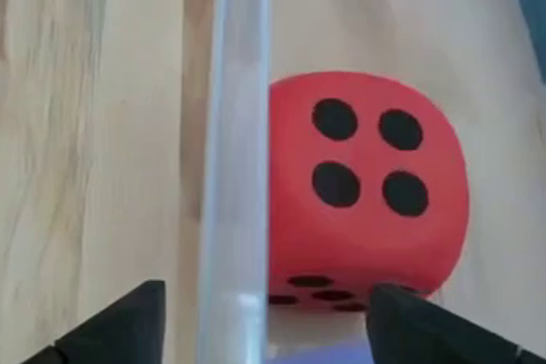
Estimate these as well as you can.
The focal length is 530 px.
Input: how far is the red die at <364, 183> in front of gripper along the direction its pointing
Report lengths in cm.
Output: Approx. 8 cm
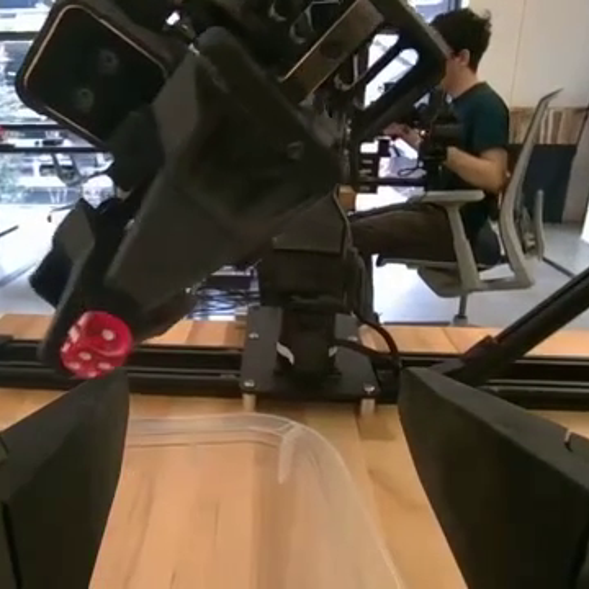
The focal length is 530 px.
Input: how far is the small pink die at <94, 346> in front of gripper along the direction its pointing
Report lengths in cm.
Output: Approx. 4 cm
